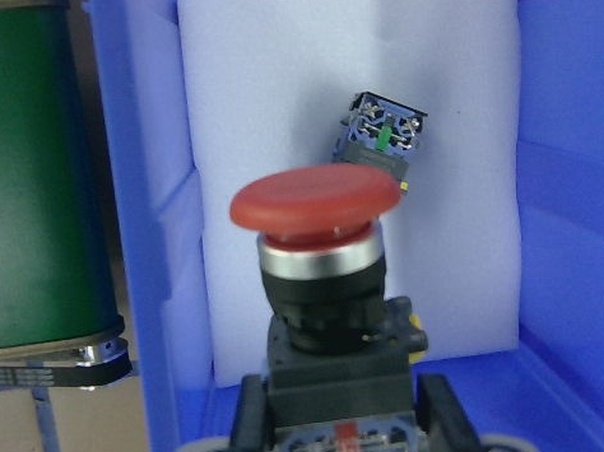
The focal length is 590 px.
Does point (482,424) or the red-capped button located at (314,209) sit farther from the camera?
Point (482,424).
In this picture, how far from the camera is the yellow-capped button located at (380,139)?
~11.1 inches.
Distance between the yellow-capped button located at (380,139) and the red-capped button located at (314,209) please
~5.8 inches.
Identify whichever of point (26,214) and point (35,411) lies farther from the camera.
Point (35,411).
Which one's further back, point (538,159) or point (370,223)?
Point (538,159).
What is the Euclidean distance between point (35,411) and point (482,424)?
~10.2 inches.
